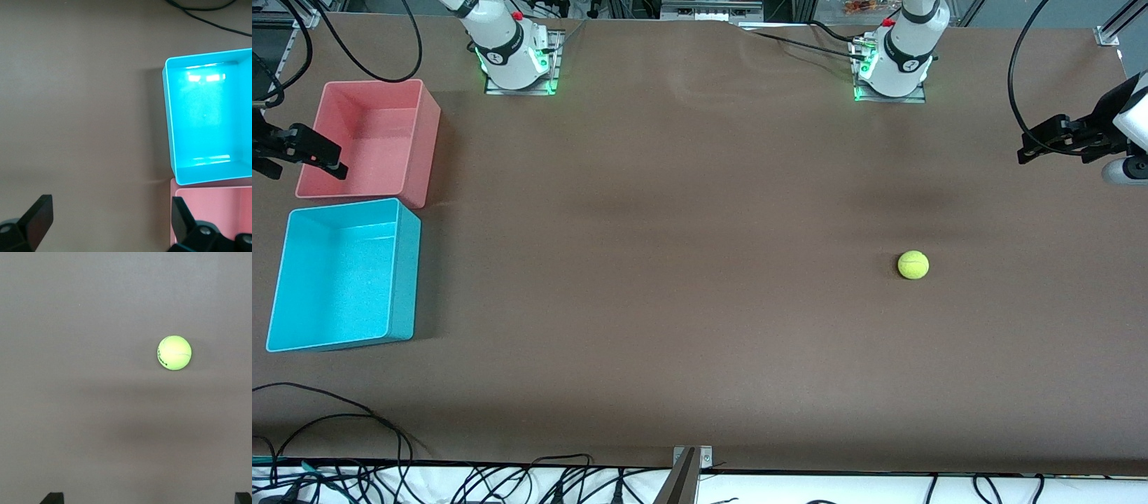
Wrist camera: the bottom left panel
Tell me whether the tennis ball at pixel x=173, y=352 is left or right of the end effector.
right
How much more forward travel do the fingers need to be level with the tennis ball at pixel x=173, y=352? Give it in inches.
15
